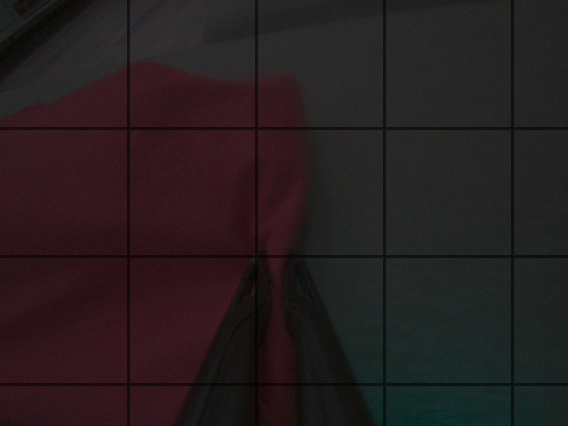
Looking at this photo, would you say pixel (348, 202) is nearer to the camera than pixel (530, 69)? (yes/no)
yes
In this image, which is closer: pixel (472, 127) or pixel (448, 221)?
pixel (448, 221)
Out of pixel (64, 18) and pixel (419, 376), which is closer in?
pixel (419, 376)
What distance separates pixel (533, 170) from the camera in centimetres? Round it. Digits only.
10
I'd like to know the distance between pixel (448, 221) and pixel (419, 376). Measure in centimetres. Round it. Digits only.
5
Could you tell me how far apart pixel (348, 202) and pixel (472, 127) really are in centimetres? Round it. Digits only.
6
